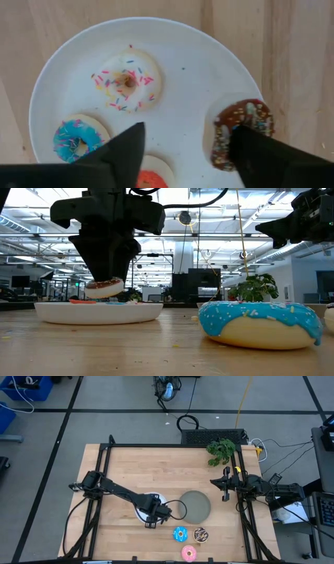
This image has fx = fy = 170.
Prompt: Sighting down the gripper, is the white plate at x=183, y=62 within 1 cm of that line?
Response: No

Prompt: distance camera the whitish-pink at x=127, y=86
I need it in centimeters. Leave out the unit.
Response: 13.1

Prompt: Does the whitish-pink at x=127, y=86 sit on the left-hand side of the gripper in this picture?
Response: Yes

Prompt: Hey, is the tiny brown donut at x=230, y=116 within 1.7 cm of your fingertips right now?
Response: No

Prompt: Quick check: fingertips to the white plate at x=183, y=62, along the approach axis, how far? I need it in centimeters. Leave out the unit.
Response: 3.0

